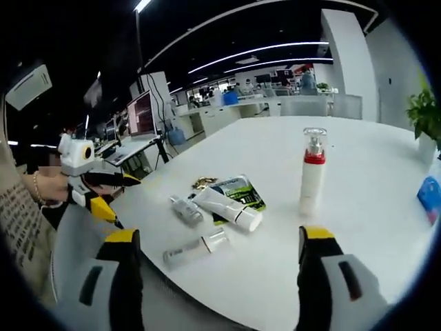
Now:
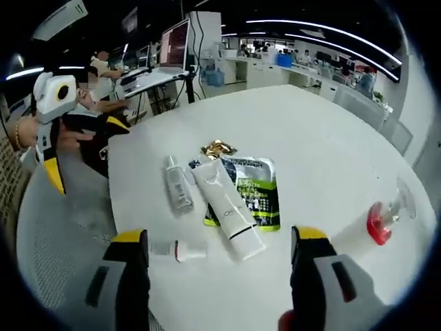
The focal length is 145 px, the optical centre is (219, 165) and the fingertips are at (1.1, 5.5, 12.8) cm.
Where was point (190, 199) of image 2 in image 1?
[199, 212]
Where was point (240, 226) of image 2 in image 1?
[237, 212]
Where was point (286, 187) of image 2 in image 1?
[263, 186]
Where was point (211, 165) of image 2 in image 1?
[204, 191]
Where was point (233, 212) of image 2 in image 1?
[229, 208]
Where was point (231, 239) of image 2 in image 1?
[236, 221]
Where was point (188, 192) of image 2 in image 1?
[196, 209]
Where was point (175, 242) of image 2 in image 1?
[201, 238]
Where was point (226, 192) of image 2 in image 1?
[220, 199]
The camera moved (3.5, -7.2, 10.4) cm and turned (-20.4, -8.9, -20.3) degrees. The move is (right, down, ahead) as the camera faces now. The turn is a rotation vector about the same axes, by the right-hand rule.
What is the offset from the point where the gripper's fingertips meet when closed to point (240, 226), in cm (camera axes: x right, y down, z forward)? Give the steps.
Match in image 1: (237, 212)
Lens distortion: small
Without the rotation = (237, 212) rotated by (20.4, 8.9, 20.3) degrees = (250, 167)
Disparity in y = 167 − 226 = -59 px
Pixels from centre = 167 − 165 = 2 px
Depth = (focal length × move down − pixels from centre × move ahead) / disparity = (145 × (-7.2) − 2 × 10.4) / (-59) = (-1044 − 20.8) / (-59) = -1064.8 / (-59) = 18.0 cm
Right of the camera ≈ 2.9 cm
Down from the camera ≈ 8.2 cm
From the fingertips = (right, down, depth) − fingertips = (2.9, 8.2, 18.0) − (1.1, 5.5, 12.8) = (1.8, 2.7, 5.2) cm
Between the fingers? no
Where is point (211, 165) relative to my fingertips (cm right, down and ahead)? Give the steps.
Match in image 1: (204, 191)
Lens distortion: small
Without the rotation = (204, 191) rotated by (20.4, 8.9, 20.3) degrees = (227, 137)
Disparity in y = 137 − 165 = -28 px
Pixels from centre = 137 − 165 = -28 px
Depth = (focal length × move down − pixels from centre × move ahead) / disparity = (145 × (-7.2) − (-28) × 10.4) / (-28) = (-1044 − (-291.2)) / (-28) = -752.8 / (-28) = 26.9 cm
Right of the camera = (x − centre x) × depth / focal length = (211 − 219) × 26.9 / 145 = -1.5 cm
Down from the camera = (y − centre y) × depth / focal length = (165 − 165) × 26.9 / 145 = 0.0 cm
From the fingertips = (right, down, depth) − fingertips = (-1.5, 0.0, 26.9) − (1.1, 5.5, 12.8) = (-2.6, -5.5, 14.1) cm
Between the fingers? no
